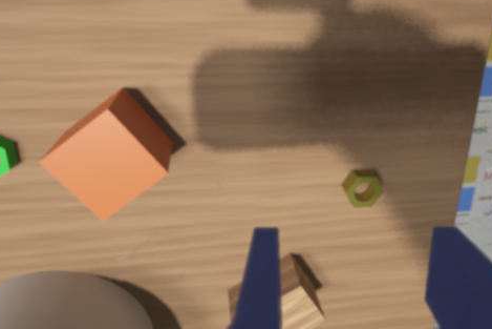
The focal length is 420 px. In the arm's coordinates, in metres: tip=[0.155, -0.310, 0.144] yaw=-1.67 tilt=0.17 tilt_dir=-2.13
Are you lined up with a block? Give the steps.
Block: at (110, 155)
Going straight down, the gripper lands at: (270, 107)
Gap right in the image ≈ -0.063 m
Gap up in the image ≈ -0.005 m
Image right, in the arm's axes = (cos(yaw), sin(yaw)) = (cos(-1.67), sin(-1.67)) = (-0.099, -0.995)
Image up, in the arm's axes = (-sin(yaw), cos(yaw)) = (0.995, -0.099)
Move = gap right × image right + gap up × image up = -0.063 × (-0.099, -0.995) + (-0.005) × (0.995, -0.099) = (0.001, 0.063) m
Target = tip + move = (0.155, -0.310) + (0.001, 0.063) = (0.156, -0.247) m
Length of the move = √(0.001² + 0.063²) = 0.063 m
Lined up (within 0.02 m)? 0.063 ≥ 0.02, so no
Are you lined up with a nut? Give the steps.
Nut: at (366, 194)
Going straight down, the gripper lands at: (270, 107)
Gap right in the image ≈ 0.047 m
Gap up in the image ≈ -0.045 m
Image right, in the arm's axes = (cos(yaw), sin(yaw)) = (cos(-1.67), sin(-1.67)) = (-0.099, -0.995)
Image up, in the arm's axes = (-sin(yaw), cos(yaw)) = (0.995, -0.099)
Move = gap right × image right + gap up × image up = 0.047 × (-0.099, -0.995) + (-0.045) × (0.995, -0.099) = (-0.049, -0.042) m
Target = tip + move = (0.155, -0.310) + (-0.049, -0.042) = (0.106, -0.352) m
Length of the move = √((-0.049)² + (-0.042)²) = 0.065 m
Lined up (within 0.02 m)? 0.065 ≥ 0.02, so no
